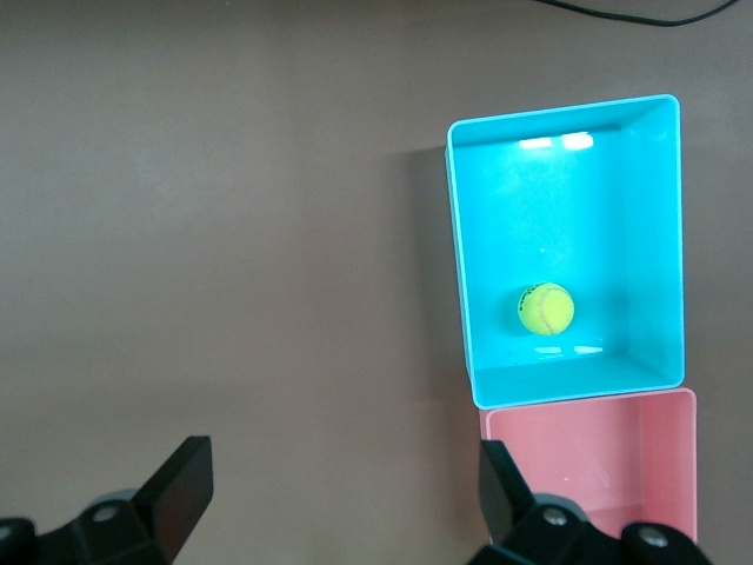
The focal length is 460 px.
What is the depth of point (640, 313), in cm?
57.7
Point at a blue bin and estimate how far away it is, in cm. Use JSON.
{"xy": [566, 193], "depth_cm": 58.2}
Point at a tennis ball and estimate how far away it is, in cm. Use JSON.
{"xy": [545, 306], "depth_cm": 54.4}
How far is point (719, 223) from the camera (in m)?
0.583
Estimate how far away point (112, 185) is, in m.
0.586
